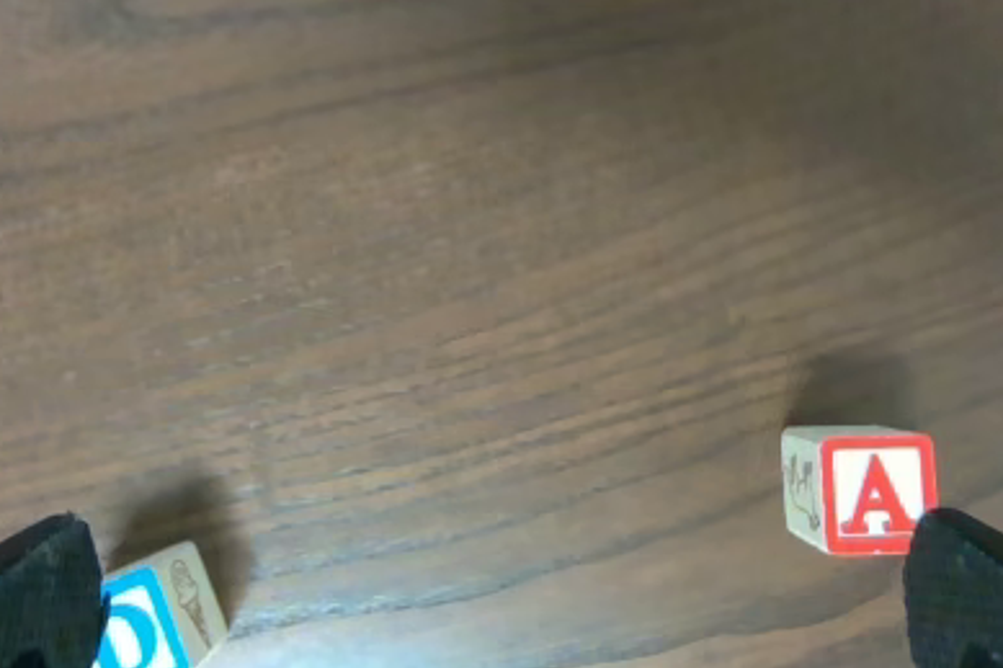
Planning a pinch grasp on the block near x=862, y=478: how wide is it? 38 mm
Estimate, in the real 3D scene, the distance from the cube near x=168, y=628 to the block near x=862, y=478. 181 mm
